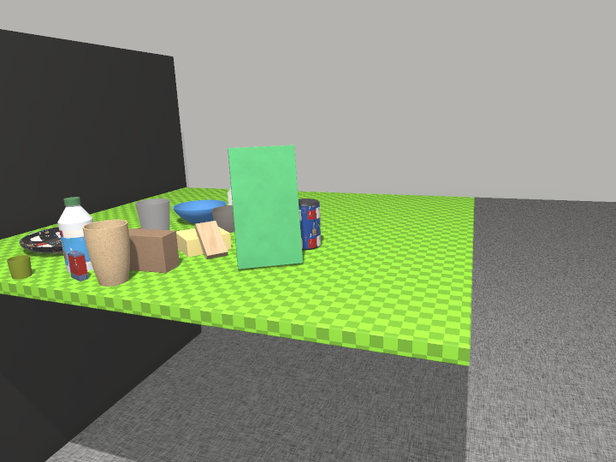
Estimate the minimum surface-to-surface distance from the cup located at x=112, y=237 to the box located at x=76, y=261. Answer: approx. 0.025 m
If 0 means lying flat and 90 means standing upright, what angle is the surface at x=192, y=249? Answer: approx. 90 deg
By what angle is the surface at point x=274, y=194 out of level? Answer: approx. 78 deg
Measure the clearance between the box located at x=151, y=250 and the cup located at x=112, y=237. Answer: approx. 0.023 m
